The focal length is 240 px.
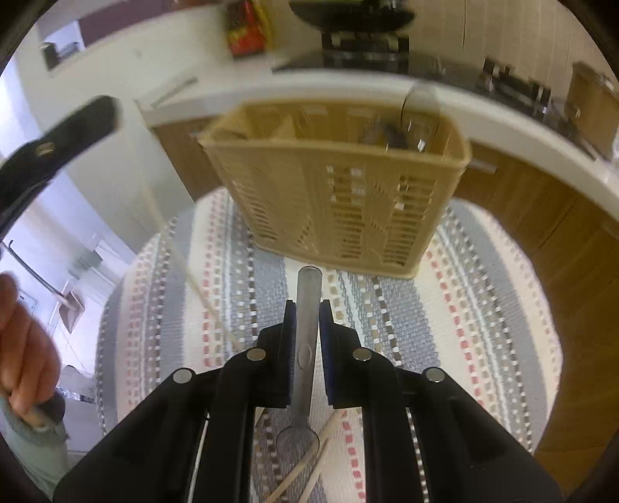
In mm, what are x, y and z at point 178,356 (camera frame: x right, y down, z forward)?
(-135, 109, 206)

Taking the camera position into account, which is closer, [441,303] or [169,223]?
[441,303]

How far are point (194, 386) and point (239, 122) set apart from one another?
0.690 ft

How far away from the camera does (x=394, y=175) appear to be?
0.442 ft

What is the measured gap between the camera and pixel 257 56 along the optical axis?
586 mm

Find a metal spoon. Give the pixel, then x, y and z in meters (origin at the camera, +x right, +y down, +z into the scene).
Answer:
(307,309), at (0.000, 0.030, 0.120)

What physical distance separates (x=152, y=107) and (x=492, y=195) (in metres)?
0.77

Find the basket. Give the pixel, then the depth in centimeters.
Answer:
(332, 193), 16.6 centimeters

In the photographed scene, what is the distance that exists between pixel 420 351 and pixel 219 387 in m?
0.18

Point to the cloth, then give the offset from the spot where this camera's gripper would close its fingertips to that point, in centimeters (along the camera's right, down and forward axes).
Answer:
[484,309], offset (17.5, 2.1, 5.6)

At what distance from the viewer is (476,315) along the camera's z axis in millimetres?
184

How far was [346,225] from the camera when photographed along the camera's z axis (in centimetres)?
19.2

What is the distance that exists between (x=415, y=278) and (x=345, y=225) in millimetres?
93

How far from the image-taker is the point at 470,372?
0.517 ft

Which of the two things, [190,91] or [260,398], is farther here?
[190,91]

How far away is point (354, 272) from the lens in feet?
0.76

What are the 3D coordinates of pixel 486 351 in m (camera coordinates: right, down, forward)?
(0.169, 0.094, 0.163)

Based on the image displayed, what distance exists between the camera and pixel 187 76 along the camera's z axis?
49.4 cm

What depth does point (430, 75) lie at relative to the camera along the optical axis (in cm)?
30.5
